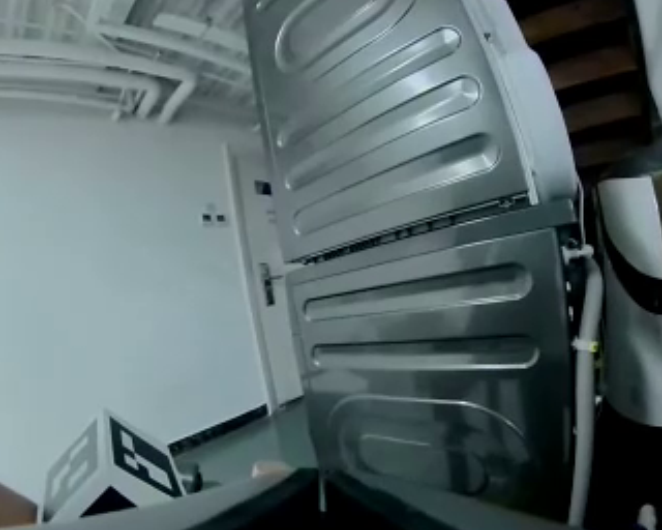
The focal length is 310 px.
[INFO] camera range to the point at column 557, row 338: 13.4 inches.
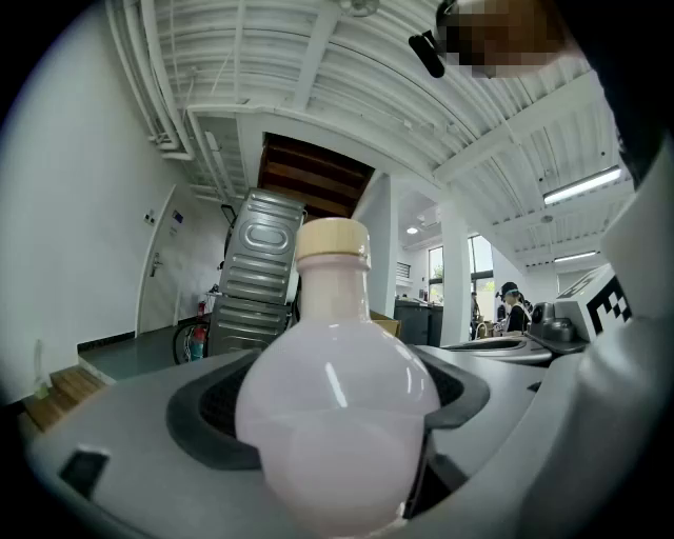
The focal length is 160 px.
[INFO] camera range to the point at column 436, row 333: 65.0 inches.
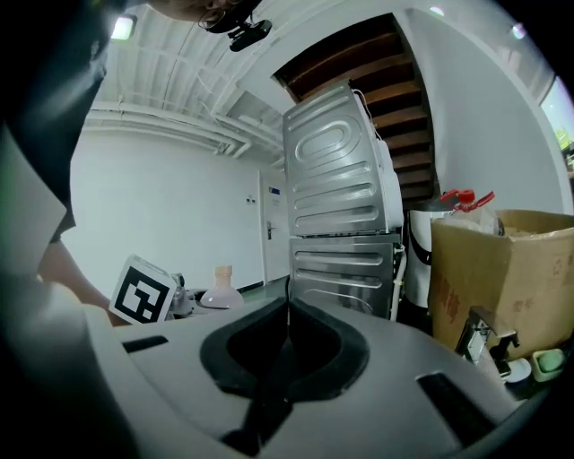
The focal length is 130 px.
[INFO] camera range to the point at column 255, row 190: 90.1 inches.
